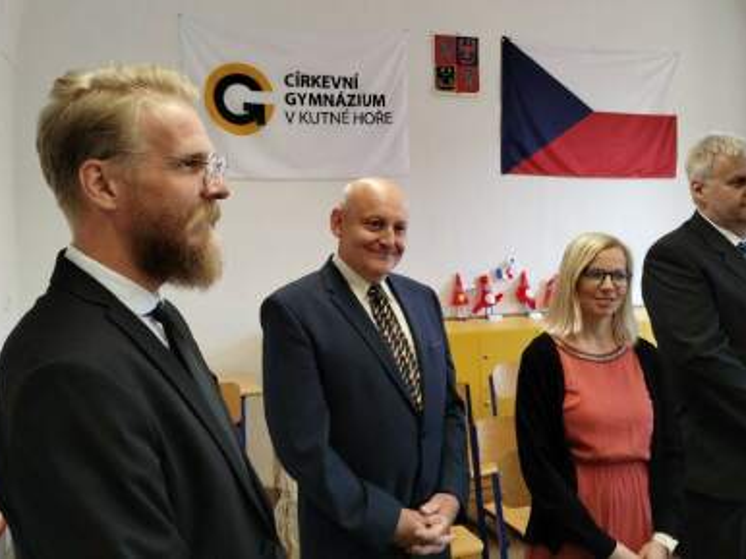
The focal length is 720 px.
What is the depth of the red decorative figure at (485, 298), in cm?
497.0
